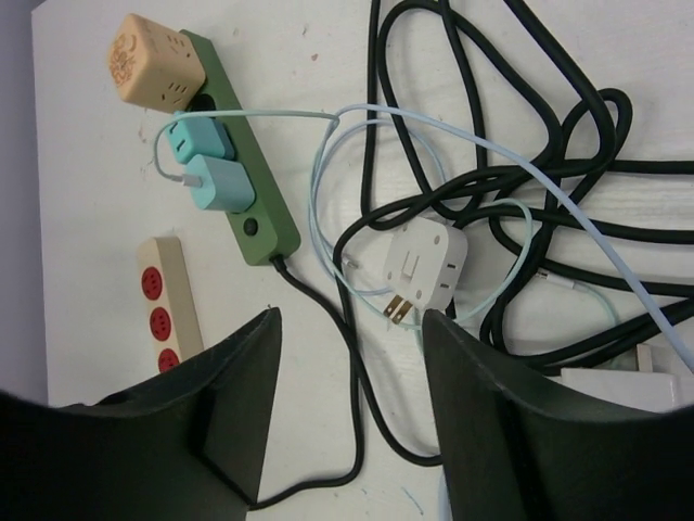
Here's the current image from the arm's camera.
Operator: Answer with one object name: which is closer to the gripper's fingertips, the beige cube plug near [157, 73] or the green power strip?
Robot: The green power strip
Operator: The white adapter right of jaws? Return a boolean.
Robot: True
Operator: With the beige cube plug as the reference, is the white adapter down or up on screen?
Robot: Down
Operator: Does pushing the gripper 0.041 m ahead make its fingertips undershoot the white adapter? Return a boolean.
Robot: True
